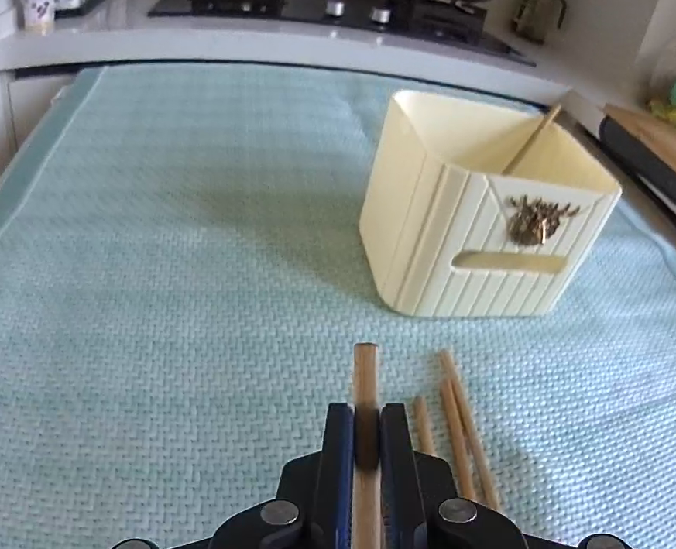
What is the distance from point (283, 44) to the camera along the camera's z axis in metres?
0.675

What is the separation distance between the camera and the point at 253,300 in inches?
13.09

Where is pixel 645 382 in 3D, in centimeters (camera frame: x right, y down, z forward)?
(25.8, 8.9, 33.6)

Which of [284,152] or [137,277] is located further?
[284,152]

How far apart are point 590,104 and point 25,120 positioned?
993 millimetres

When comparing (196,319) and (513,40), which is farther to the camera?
(513,40)

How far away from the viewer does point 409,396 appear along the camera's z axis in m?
0.294

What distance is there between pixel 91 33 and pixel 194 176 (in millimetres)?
400

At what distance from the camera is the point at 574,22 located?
40.69 inches

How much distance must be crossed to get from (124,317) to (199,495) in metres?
0.135

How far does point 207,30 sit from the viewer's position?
64.0cm

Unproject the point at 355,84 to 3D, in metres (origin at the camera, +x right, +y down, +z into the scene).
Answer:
(0.024, -0.291, 0.691)

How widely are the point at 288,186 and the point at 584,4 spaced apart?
1.073m

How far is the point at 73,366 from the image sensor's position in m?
0.263

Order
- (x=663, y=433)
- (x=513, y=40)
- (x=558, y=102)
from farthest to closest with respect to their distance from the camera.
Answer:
(x=513, y=40) > (x=558, y=102) > (x=663, y=433)

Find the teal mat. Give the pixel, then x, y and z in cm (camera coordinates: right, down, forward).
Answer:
(134, 326), at (-13.5, 3.3, 29.5)

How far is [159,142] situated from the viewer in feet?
1.564

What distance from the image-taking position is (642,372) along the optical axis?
34.4cm
